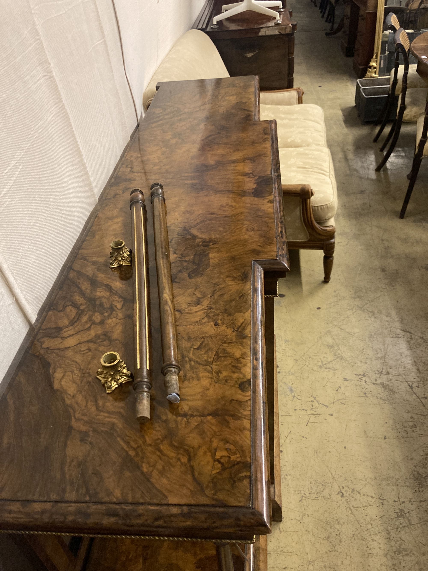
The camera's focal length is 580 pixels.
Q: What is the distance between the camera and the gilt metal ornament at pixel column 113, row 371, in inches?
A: About 46.2 inches from the camera.
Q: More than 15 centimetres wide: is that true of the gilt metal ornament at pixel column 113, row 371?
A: nope
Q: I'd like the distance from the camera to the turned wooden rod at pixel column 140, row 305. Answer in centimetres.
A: It's 122.5 centimetres away.
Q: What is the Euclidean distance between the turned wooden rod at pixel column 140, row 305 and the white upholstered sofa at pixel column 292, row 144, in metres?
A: Around 1.396 metres.
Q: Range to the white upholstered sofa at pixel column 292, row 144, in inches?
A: It's about 93.7 inches away.
